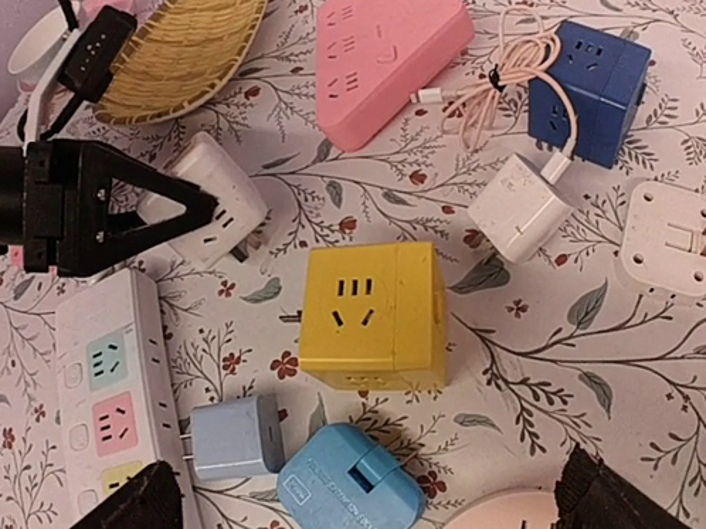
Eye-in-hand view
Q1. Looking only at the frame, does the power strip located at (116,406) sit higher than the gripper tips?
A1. Yes.

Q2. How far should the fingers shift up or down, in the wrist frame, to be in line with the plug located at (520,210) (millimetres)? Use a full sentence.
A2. In the tool frame, the up-or-down offset from the tool line to the plug located at (520,210) is 3 millimeters up.

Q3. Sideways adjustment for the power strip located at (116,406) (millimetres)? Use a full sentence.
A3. To line the gripper up with the power strip located at (116,406), it needs to move 146 millimeters to the left.

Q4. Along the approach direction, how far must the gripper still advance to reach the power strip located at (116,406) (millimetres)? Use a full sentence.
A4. The remaining forward travel before the fingers are even with the power strip located at (116,406) is 122 millimeters.

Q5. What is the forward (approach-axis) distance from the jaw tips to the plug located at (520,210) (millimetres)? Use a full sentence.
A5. The forward offset of the plug located at (520,210) from the gripper's fingertips along the tool axis is 156 millimeters.

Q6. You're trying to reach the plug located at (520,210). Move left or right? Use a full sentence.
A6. To grasp the plug located at (520,210), the jaws have to slide right.

